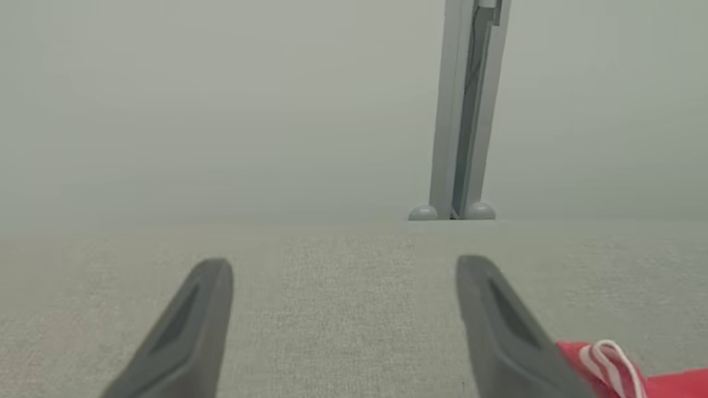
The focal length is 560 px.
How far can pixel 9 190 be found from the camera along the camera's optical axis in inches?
28.38

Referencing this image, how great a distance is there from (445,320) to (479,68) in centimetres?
43.0

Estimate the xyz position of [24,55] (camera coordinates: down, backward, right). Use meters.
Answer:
(-0.165, -0.639, -0.378)

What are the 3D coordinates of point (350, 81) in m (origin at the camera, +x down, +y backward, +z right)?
(-0.137, -0.661, -0.004)

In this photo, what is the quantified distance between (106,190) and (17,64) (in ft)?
0.590

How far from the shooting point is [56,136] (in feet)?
2.252

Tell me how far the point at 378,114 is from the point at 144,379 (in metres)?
0.622

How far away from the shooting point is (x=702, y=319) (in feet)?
1.046

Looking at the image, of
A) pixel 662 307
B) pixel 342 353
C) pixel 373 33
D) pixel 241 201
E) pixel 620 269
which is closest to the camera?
pixel 342 353

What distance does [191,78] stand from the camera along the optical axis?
0.655 m

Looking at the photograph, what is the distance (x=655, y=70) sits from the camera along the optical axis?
0.666 m

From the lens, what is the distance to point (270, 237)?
42.1 cm

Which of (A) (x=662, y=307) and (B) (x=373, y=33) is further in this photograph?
(B) (x=373, y=33)

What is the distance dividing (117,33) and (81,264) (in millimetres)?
344

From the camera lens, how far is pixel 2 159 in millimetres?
700

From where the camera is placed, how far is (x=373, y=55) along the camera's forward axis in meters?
0.647

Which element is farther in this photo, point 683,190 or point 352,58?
point 683,190

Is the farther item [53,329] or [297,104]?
[297,104]

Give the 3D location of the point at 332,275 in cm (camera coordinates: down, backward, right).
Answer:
(4.9, -36.6, -1.4)

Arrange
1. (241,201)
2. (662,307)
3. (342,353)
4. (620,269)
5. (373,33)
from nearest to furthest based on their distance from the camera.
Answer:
(342,353) → (662,307) → (620,269) → (373,33) → (241,201)

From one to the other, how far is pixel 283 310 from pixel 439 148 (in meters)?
0.428

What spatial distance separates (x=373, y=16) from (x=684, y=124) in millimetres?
412

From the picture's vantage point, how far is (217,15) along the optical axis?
623mm
